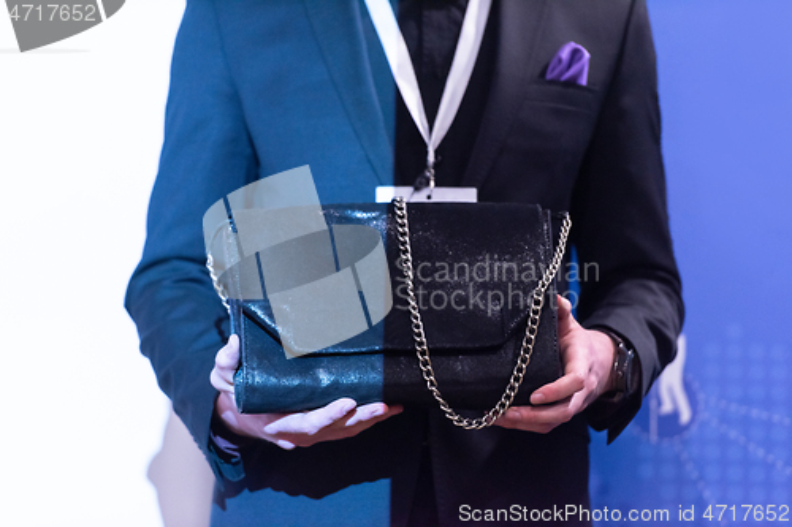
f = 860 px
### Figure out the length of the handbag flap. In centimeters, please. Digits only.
27.2

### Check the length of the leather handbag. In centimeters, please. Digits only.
27.9

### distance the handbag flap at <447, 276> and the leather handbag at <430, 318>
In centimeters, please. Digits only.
4.0

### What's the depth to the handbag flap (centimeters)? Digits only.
73.5

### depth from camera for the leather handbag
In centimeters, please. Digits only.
72.8

